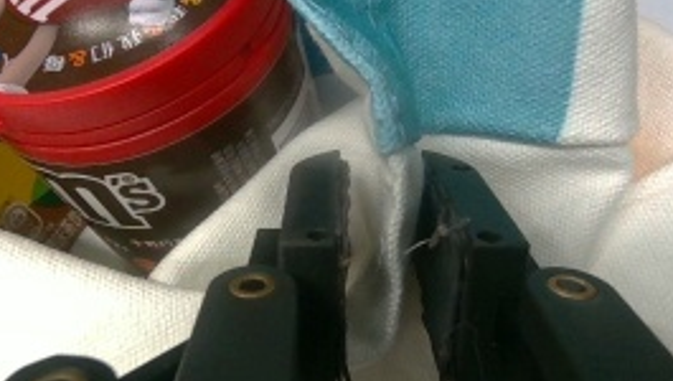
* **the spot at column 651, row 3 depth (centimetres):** 18.8
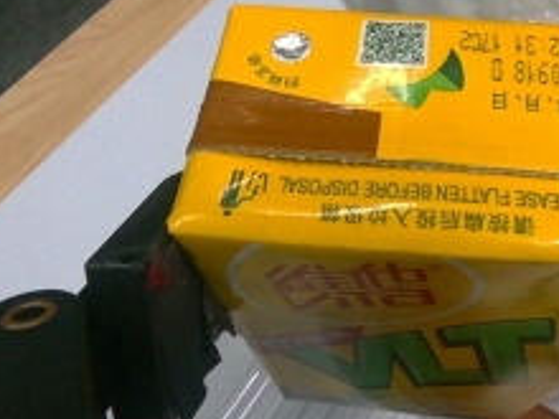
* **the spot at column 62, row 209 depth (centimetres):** 34.0
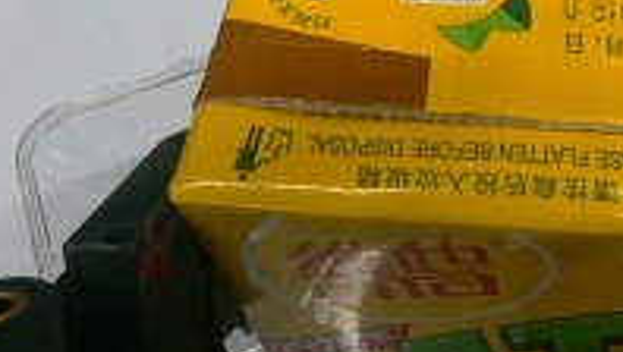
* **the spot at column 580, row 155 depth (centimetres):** 6.1
